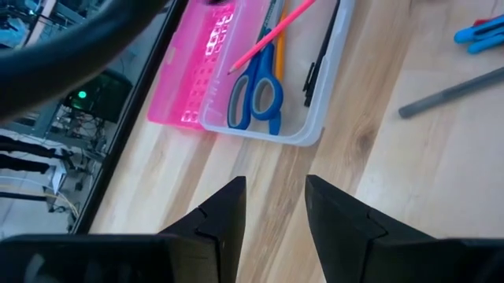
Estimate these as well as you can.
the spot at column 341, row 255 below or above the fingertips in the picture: Below.
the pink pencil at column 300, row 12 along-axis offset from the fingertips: 201 mm.
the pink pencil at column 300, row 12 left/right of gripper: Right.
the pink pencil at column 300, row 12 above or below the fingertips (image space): Above.
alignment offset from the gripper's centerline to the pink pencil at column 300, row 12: 38 mm right, 95 mm up.
